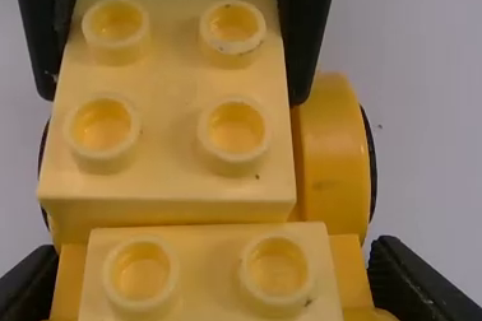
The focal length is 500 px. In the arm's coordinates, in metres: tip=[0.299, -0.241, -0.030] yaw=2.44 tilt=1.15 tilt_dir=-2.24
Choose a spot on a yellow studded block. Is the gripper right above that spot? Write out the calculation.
Yellow studded block: pixel (209, 315)
Where the gripper would land: (215, 270)
Error right in the picture ≈ 0.003 m
Error up in the picture ≈ -0.017 m
Picture right, in the arm's axes = (cos(yaw), sin(yaw)) = (cos(2.44), sin(2.44)) = (-0.764, 0.645)
Picture up, in the arm's axes = (-sin(yaw), cos(yaw)) = (-0.645, -0.764)
Move = error right · picture right + error up · picture up = 0.003 · (-0.764, 0.645) + (-0.017) · (-0.645, -0.764) = (0.009, 0.015) m
Target = tip + move = (0.299, -0.241) + (0.009, 0.015) = (0.308, -0.226) m
Distance to move = √(0.009² + 0.015²) = 0.017 m
Lined up (within 0.02 m)? 0.017 < 0.02, so yes
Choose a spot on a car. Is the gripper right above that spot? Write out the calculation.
Car: pixel (332, 161)
Where the gripper would land: (215, 270)
Error right in the picture ≈ 0.021 m
Error up in the picture ≈ 0.009 m
Picture right, in the arm's axes = (cos(yaw), sin(yaw)) = (cos(2.44), sin(2.44)) = (-0.764, 0.645)
Picture up, in the arm's axes = (-sin(yaw), cos(yaw)) = (-0.645, -0.764)
Move = error right · picture right + error up · picture up = 0.021 · (-0.764, 0.645) + 0.009 · (-0.645, -0.764) = (-0.022, 0.007) m
Target = tip + move = (0.299, -0.241) + (-0.022, 0.007) = (0.277, -0.234) m
Distance to move = √((-0.022)² + 0.007²) = 0.023 m
Lined up (within 0.02 m)? 0.023 ≥ 0.02, so no
